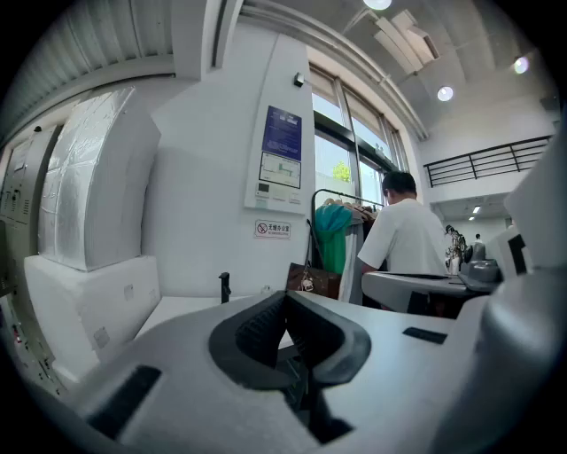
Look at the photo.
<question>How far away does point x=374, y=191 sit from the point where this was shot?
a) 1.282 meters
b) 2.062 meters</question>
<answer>b</answer>
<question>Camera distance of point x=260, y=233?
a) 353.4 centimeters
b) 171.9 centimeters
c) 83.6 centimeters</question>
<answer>c</answer>
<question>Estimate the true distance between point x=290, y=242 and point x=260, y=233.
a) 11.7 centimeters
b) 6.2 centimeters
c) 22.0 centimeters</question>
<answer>c</answer>
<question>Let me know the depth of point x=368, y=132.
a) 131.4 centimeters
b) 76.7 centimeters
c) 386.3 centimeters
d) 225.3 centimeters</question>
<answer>d</answer>
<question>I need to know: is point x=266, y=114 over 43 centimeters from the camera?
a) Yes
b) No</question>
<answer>a</answer>
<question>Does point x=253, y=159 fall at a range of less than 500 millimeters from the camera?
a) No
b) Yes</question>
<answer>a</answer>
